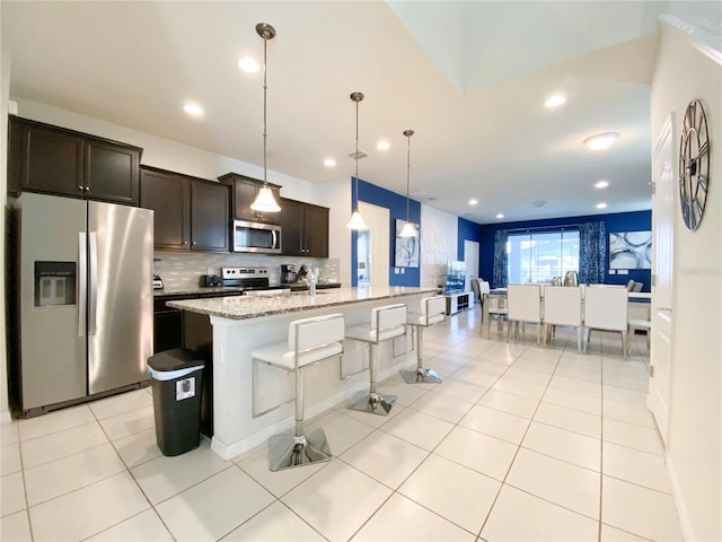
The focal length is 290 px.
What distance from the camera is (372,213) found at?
5.50 metres

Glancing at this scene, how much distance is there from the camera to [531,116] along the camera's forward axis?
3.00 m

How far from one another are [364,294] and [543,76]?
2.33m

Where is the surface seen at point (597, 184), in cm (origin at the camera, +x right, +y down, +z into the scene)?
(438, -160, 545)

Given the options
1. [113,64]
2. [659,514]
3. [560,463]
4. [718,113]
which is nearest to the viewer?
[718,113]

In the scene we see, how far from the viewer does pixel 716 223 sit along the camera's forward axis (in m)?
1.13

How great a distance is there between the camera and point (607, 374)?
335cm

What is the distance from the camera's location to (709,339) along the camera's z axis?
1.17 meters

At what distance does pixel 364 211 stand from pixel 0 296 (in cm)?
436

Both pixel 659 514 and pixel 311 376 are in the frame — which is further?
pixel 311 376

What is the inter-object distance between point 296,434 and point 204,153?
3.75 meters

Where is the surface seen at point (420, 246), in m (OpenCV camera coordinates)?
(1.36, -0.56, 6.78)

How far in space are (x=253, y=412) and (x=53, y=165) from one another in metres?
2.70

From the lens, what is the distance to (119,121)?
3.11 meters

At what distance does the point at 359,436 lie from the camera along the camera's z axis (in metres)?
2.08

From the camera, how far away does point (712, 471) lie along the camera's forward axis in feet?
3.53

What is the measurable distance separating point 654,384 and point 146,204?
200 inches

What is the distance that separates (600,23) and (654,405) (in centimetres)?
284

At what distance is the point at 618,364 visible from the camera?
3.71 meters

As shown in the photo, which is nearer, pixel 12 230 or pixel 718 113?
pixel 718 113

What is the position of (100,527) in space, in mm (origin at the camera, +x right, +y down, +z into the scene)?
(-1177, 1161, 1331)

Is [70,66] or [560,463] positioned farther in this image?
[70,66]

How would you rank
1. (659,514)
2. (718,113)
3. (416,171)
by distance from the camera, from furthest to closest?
(416,171), (659,514), (718,113)
